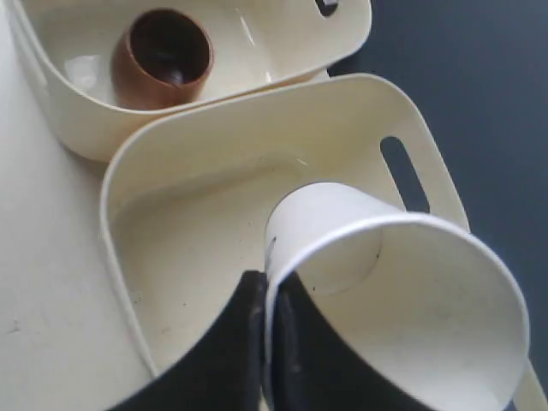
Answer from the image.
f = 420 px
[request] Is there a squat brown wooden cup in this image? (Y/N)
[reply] Y
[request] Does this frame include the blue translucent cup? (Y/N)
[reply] N
